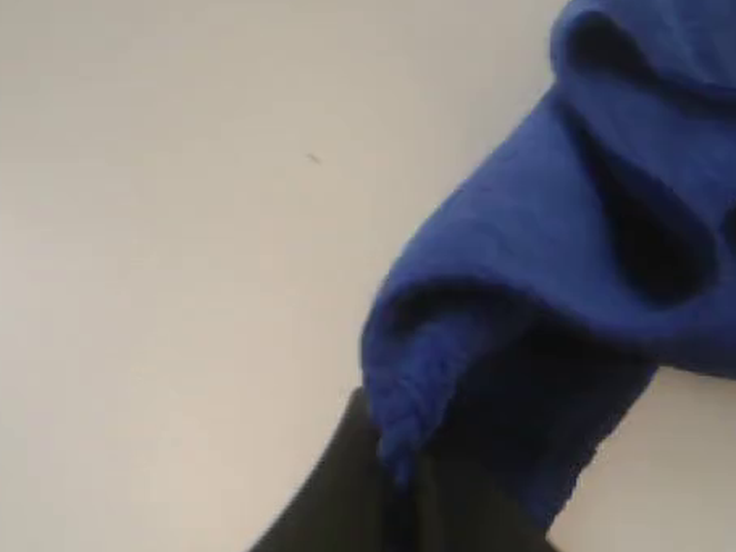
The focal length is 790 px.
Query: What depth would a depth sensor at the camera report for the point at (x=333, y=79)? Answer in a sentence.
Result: Its depth is about 319 millimeters.
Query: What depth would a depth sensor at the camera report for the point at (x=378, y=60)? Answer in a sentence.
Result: Its depth is about 317 millimeters.
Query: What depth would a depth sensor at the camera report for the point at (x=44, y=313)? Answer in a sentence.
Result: Its depth is about 330 millimeters.
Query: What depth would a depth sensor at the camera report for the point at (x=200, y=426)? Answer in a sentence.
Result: Its depth is about 318 millimeters.
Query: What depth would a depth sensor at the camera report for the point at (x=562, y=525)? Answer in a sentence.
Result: Its depth is about 296 millimeters.
